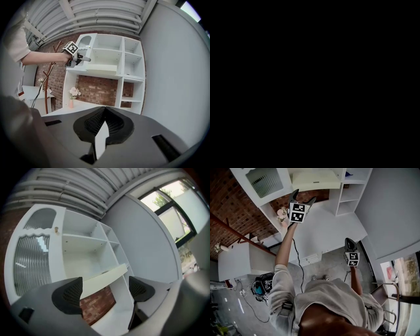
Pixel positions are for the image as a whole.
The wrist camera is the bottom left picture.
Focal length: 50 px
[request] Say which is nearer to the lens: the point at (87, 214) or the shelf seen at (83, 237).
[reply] I'd say the shelf seen at (83, 237).
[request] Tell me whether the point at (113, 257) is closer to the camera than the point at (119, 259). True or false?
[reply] True.
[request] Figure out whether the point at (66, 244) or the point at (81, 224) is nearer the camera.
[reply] That's the point at (66, 244).
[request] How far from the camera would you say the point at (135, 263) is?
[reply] Its depth is about 892 mm.
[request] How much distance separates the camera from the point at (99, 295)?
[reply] Depth: 473 mm.
